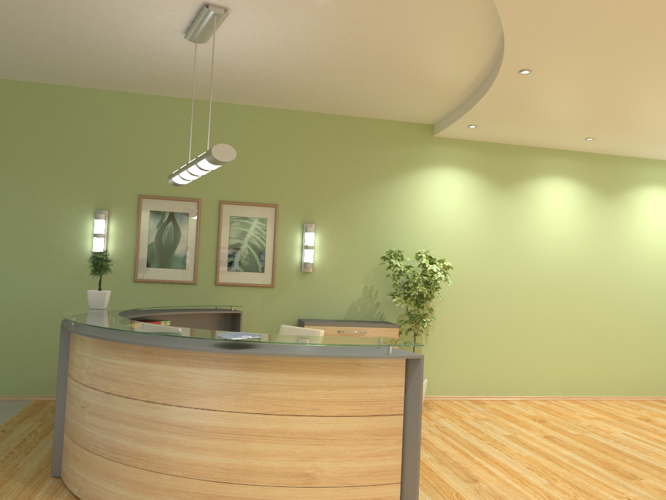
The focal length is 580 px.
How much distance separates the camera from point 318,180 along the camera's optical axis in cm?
706

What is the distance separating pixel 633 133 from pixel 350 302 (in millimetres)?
3906

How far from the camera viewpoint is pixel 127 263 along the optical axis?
21.5 feet

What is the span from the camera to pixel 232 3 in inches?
170

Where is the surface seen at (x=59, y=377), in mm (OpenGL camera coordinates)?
(-1940, -906, -4091)

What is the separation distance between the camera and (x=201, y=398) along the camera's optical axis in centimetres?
324

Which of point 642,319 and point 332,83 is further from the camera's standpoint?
point 642,319

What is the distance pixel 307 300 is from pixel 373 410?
377 cm

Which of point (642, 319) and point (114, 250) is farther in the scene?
point (642, 319)

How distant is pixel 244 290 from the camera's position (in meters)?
6.83

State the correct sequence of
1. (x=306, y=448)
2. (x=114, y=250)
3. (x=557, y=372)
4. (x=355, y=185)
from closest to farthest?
(x=306, y=448) → (x=114, y=250) → (x=355, y=185) → (x=557, y=372)

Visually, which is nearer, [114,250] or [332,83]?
[332,83]

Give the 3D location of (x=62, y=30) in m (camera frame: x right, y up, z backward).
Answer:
(-2.33, 1.88, -4.96)

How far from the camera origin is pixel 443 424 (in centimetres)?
609

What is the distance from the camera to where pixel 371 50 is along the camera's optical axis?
5074mm

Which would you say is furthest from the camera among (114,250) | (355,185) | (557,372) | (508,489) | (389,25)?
(557,372)

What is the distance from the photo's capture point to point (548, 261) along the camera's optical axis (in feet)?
25.3

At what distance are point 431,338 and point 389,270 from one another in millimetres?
1028

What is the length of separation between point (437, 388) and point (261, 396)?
14.9 feet

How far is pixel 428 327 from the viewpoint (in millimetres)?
7302

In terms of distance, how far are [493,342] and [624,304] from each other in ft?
6.58

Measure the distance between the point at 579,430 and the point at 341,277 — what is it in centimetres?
312

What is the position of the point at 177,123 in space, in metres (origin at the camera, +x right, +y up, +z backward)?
(-1.82, 1.48, -6.73)
